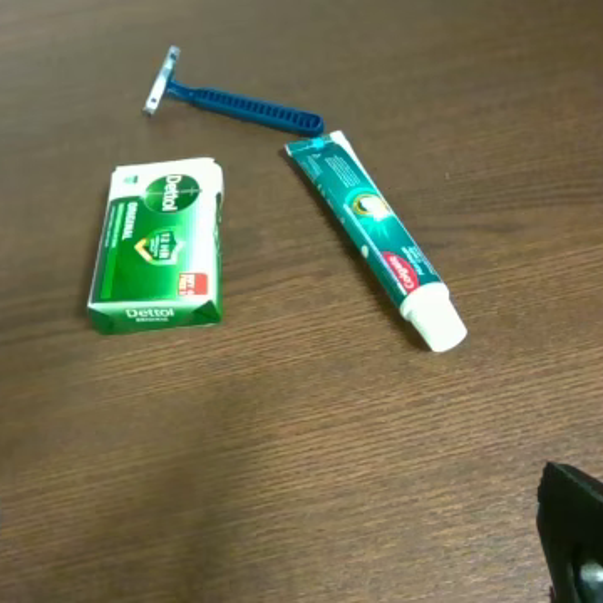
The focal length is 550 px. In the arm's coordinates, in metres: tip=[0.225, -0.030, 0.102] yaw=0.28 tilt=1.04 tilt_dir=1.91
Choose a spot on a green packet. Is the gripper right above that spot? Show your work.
Green packet: pixel (153, 292)
Spot straight below the gripper: (283, 589)
Gap right in the picture: about -0.053 m
Gap up in the picture: about 0.112 m
Picture right, in the arm's axes = (cos(yaw), sin(yaw)) = (cos(0.28), sin(0.28)) = (0.961, 0.276)
Picture up, in the arm's axes = (-sin(yaw), cos(yaw)) = (-0.276, 0.961)
Move = gap right * picture right + gap up * picture up = -0.053 * (0.961, 0.276) + 0.112 * (-0.276, 0.961) = (-0.082, 0.093) m
New position = tip + move = (0.225, -0.030) + (-0.082, 0.093) = (0.143, 0.063) m
Distance to move = sqrt((-0.082)^2 + 0.093^2) = 0.124 m
Lined up (within 0.02 m)? 0.124 >= 0.02, so no
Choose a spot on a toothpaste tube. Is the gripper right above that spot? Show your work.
Toothpaste tube: pixel (325, 156)
Spot straight below the gripper: (283, 589)
Gap right in the picture: about 0.028 m
Gap up in the picture: about 0.206 m
Picture right, in the arm's axes = (cos(yaw), sin(yaw)) = (cos(0.28), sin(0.28)) = (0.961, 0.276)
Picture up, in the arm's axes = (-sin(yaw), cos(yaw)) = (-0.276, 0.961)
Move = gap right * picture right + gap up * picture up = 0.028 * (0.961, 0.276) + 0.206 * (-0.276, 0.961) = (-0.030, 0.206) m
New position = tip + move = (0.225, -0.030) + (-0.030, 0.206) = (0.195, 0.176) m
Distance to move = sqrt((-0.030)^2 + 0.206^2) = 0.208 m
Lined up (within 0.02 m)? 0.208 >= 0.02, so no
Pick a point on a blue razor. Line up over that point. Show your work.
Blue razor: pixel (250, 109)
Spot straight below the gripper: (283, 589)
Gap right in the picture: about -0.014 m
Gap up in the picture: about 0.257 m
Picture right, in the arm's axes = (cos(yaw), sin(yaw)) = (cos(0.28), sin(0.28)) = (0.961, 0.276)
Picture up, in the arm's axes = (-sin(yaw), cos(yaw)) = (-0.276, 0.961)
Move = gap right * picture right + gap up * picture up = -0.014 * (0.961, 0.276) + 0.257 * (-0.276, 0.961) = (-0.084, 0.243) m
New position = tip + move = (0.225, -0.030) + (-0.084, 0.243) = (0.141, 0.213) m
Distance to move = sqrt((-0.084)^2 + 0.243^2) = 0.257 m
Lined up before the move (within 0.02 m)? 0.257 >= 0.02, so no
